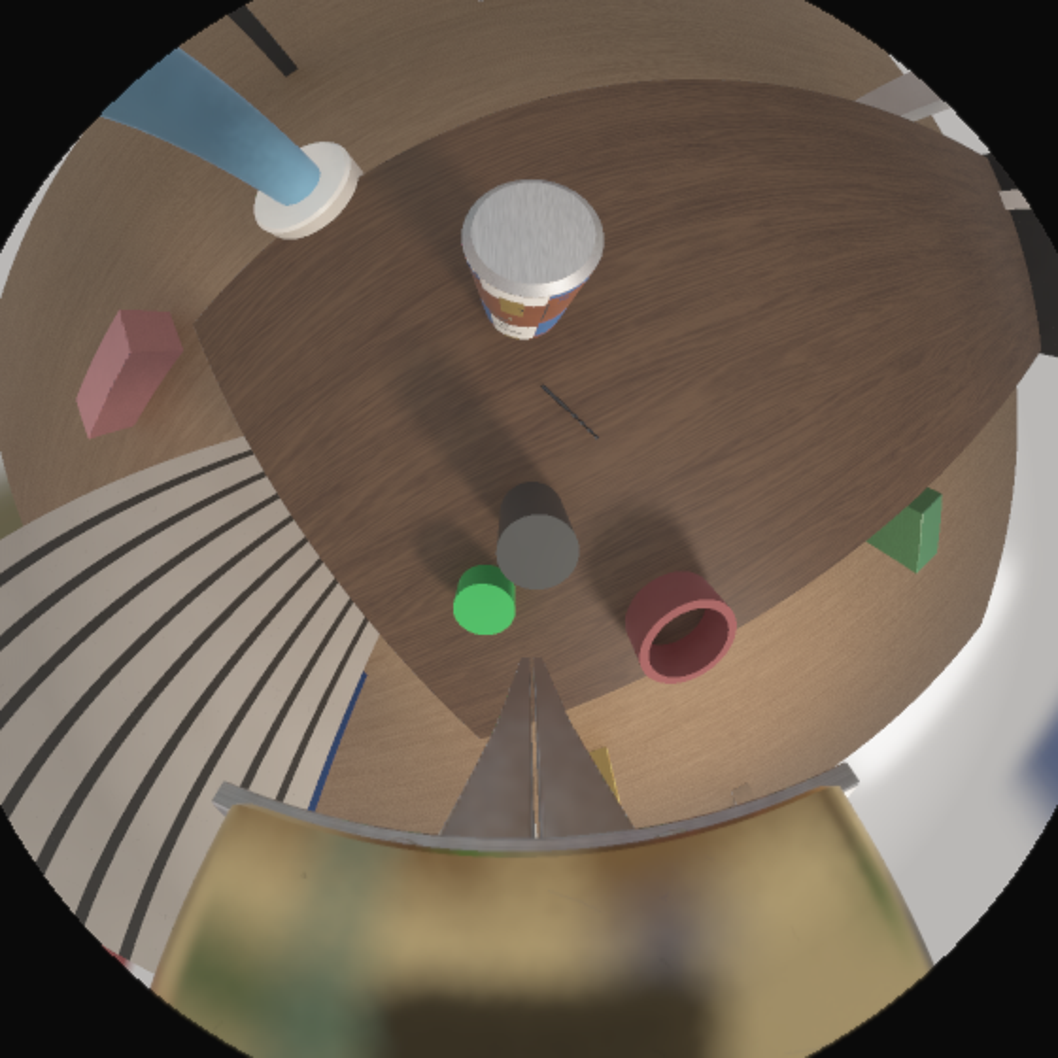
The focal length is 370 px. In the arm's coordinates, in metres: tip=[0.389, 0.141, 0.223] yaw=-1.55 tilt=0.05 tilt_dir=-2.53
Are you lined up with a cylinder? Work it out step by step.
Cylinder: at (535, 537)
Going straight down, the gripper lands at: (518, 480)
Error right in the picture ≈ 0.008 m
Error up in the picture ≈ -0.015 m
Picture right, in the arm's axes = (cos(yaw), sin(yaw)) = (cos(-1.55), sin(-1.55)) = (0.021, -1.000)
Picture up, in the arm's axes = (-sin(yaw), cos(yaw)) = (1.000, 0.021)
Move = error right · picture right + error up · picture up = 0.008 · (0.021, -1.000) + (-0.015) · (1.000, 0.021) = (-0.015, -0.008) m
Goal = tip + move = (0.389, 0.141) + (-0.015, -0.008) = (0.374, 0.133) m
Length of the move = √((-0.015)² + (-0.008)²) = 0.017 m
Lined up (within 0.02 m)? 0.017 < 0.02, so yes
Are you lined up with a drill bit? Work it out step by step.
Drill bit: at (567, 409)
Going straight down, the gripper lands at: (518, 480)
Error right in the picture ≈ 0.037 m
Error up in the picture ≈ 0.053 m
Picture right, in the arm's axes = (cos(yaw), sin(yaw)) = (cos(-1.55), sin(-1.55)) = (0.021, -1.000)
Picture up, in the arm's axes = (-sin(yaw), cos(yaw)) = (1.000, 0.021)
Move = error right · picture right + error up · picture up = 0.037 · (0.021, -1.000) + 0.053 · (1.000, 0.021) = (0.054, -0.036) m
Goal = tip + move = (0.389, 0.141) + (0.054, -0.036) = (0.443, 0.105) m
Length of the move = √(0.054² + (-0.036)²) = 0.065 m
Lined up (within 0.02 m)? 0.065 ≥ 0.02, so no
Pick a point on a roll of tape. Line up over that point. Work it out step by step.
Roll of tape: at (694, 645)
Going straight down, the gripper lands at: (518, 480)
Error right in the picture ≈ 0.163 m
Error up in the picture ≈ -0.160 m
Picture right, in the arm's axes = (cos(yaw), sin(yaw)) = (cos(-1.55), sin(-1.55)) = (0.021, -1.000)
Picture up, in the arm's axes = (-sin(yaw), cos(yaw)) = (1.000, 0.021)
Move = error right · picture right + error up · picture up = 0.163 · (0.021, -1.000) + (-0.160) · (1.000, 0.021) = (-0.157, -0.166) m
Goal = tip + move = (0.389, 0.141) + (-0.157, -0.166) = (0.232, -0.025) m
Length of the move = √((-0.157)² + (-0.166)²) = 0.228 m
Lined up before moving (within 0.02 m)? 0.228 ≥ 0.02, so no
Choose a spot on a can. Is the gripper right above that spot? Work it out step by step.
Can: at (529, 254)
Going straight down, the gripper lands at: (518, 480)
Error right in the picture ≈ 0.005 m
Error up in the picture ≈ 0.120 m
Picture right, in the arm's axes = (cos(yaw), sin(yaw)) = (cos(-1.55), sin(-1.55)) = (0.021, -1.000)
Picture up, in the arm's axes = (-sin(yaw), cos(yaw)) = (1.000, 0.021)
Move = error right · picture right + error up · picture up = 0.005 · (0.021, -1.000) + 0.120 · (1.000, 0.021) = (0.120, -0.002) m
Goal = tip + move = (0.389, 0.141) + (0.120, -0.002) = (0.509, 0.139) m
Length of the move = √(0.120² + (-0.002)²) = 0.120 m
Lined up (within 0.02 m)? 0.120 ≥ 0.02, so no
